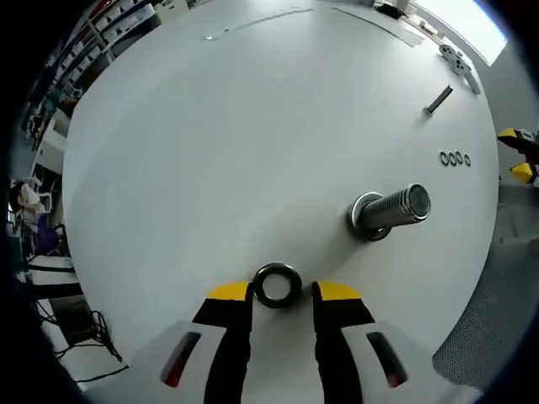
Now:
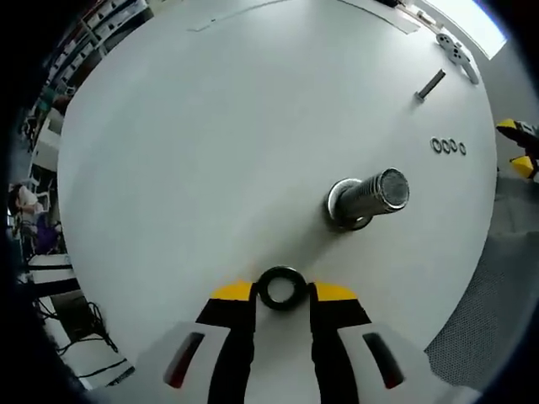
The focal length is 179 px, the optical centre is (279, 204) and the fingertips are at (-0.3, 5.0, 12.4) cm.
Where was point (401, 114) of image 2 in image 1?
[409, 128]
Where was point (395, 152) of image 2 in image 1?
[405, 166]
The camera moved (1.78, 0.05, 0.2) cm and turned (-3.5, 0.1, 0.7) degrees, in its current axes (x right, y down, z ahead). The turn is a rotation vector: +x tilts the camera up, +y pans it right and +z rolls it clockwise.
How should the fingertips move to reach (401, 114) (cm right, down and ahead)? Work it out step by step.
In image 1: (409, 128)
Lens distortion: too large to triangulate
Depth ≈ 14.3 cm
Right of the camera ≈ 13.3 cm
Down from the camera ≈ -9.9 cm
From the fingertips = (right, down, depth) − fingertips = (13.3, -9.9, 14.3) − (-0.3, 5.0, 12.4) = (13.6, -14.9, 1.9) cm
If I closed now, would that point be between the fingertips? no
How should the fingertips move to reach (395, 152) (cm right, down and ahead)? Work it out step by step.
In image 1: (405, 166)
Lens distortion: too large to triangulate
Depth ≈ 13.7 cm
Right of the camera ≈ 10.8 cm
Down from the camera ≈ -4.9 cm
From the fingertips = (right, down, depth) − fingertips = (10.8, -4.9, 13.7) − (-0.3, 5.0, 12.4) = (11.1, -9.9, 1.3) cm
If I closed now, would that point be between the fingertips? no
